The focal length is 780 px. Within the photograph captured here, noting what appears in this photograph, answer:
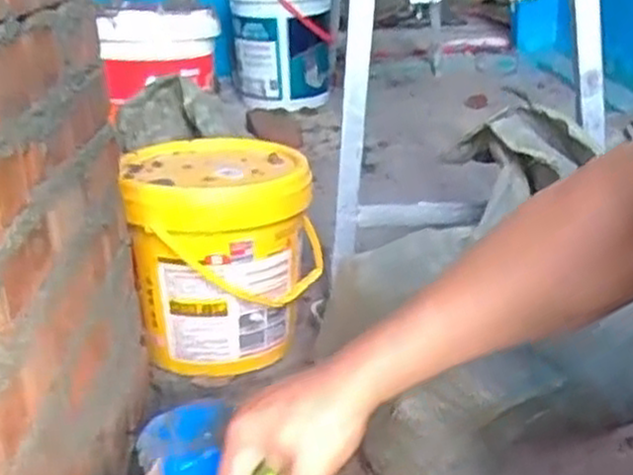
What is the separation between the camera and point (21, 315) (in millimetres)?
478

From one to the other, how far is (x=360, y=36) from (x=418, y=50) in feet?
6.388

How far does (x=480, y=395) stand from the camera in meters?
0.721

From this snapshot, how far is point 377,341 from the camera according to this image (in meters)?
0.519

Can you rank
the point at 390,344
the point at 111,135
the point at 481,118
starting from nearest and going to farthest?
the point at 390,344, the point at 111,135, the point at 481,118

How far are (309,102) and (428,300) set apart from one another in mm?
1864

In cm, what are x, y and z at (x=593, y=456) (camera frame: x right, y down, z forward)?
(29.4, 23.2, 81.2)

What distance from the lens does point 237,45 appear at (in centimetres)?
216.9

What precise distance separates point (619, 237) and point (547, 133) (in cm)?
53.2

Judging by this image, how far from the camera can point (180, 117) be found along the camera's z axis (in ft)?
4.997

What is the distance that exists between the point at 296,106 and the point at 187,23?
0.761m

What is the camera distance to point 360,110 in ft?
3.390

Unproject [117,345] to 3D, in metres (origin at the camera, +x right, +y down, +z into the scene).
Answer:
(-0.174, 0.095, 0.685)

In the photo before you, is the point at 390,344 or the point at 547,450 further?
the point at 547,450

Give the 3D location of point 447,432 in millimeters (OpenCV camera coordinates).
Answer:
(123, 184, 726)

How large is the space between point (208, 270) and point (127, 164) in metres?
0.180

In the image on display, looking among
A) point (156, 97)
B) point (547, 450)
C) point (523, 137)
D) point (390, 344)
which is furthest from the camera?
point (156, 97)

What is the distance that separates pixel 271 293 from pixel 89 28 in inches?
15.30

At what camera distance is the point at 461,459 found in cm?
72.7

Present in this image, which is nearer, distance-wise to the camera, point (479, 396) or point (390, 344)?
point (390, 344)

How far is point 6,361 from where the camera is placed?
457 mm

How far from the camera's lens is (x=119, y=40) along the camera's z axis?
1465 mm

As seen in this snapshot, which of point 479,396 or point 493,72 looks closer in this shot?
point 479,396
